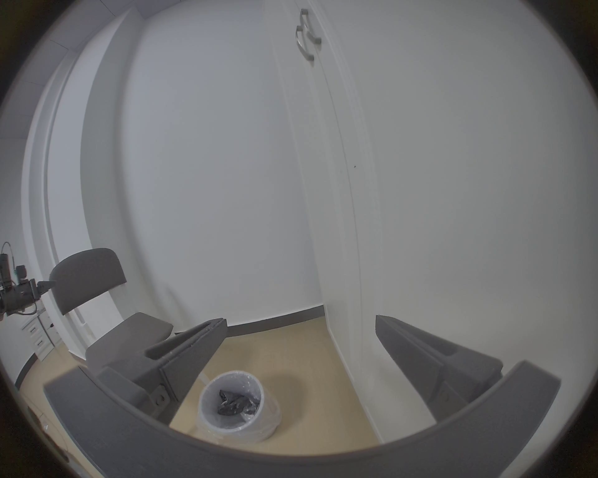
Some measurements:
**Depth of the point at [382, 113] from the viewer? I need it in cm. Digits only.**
12.3

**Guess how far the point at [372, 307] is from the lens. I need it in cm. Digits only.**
24.7

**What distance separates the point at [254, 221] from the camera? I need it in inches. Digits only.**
31.6

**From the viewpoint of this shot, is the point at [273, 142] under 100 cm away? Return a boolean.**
True

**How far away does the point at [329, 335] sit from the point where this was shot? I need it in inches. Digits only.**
32.5

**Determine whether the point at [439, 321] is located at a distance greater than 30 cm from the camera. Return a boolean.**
False

